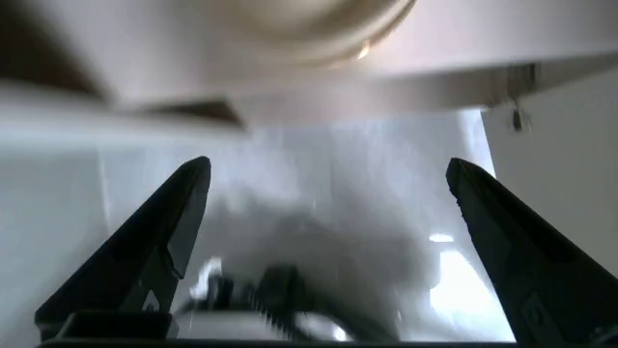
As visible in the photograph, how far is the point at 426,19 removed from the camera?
269 millimetres

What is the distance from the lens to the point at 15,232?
1.939 ft

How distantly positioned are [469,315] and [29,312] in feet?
2.96

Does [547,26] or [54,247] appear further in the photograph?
[54,247]

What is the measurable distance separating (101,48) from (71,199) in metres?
0.56

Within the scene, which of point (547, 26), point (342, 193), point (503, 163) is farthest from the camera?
point (342, 193)

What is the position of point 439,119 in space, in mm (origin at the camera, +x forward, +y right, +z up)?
(639, 269, 111)

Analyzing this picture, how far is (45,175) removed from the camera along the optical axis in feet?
2.13

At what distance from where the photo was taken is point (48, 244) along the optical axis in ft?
2.11

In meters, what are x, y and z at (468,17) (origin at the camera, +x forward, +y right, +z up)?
(0.262, 0.135, 0.131)

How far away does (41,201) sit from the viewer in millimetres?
634

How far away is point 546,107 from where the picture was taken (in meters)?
0.38

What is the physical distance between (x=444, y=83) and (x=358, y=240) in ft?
1.21

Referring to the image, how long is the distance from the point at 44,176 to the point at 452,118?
847mm

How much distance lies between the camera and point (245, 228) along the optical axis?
762mm

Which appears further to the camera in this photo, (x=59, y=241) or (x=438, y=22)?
(x=59, y=241)

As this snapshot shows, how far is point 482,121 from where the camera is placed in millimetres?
625

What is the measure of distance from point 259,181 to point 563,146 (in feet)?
1.83

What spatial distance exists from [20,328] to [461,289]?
2.905ft

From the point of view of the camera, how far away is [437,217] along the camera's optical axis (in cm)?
66.9

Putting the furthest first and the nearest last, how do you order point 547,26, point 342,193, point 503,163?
1. point 342,193
2. point 503,163
3. point 547,26

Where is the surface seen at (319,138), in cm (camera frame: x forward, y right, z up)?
(69.0, 2.4, 7.7)

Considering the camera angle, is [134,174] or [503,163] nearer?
[503,163]
